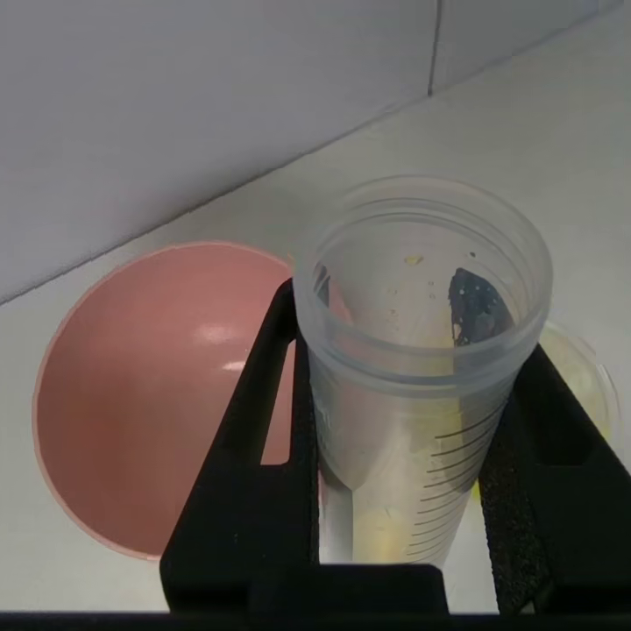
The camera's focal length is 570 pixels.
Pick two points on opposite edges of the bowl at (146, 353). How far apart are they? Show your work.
Real size ≈ 14.0 cm
Opposite edges: (73, 519), (200, 242)
Size in the image = √((200 - 73)² + (519 - 242)²) = 305 px
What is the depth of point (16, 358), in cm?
35.1
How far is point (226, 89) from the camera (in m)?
0.305
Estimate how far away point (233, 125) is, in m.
0.329
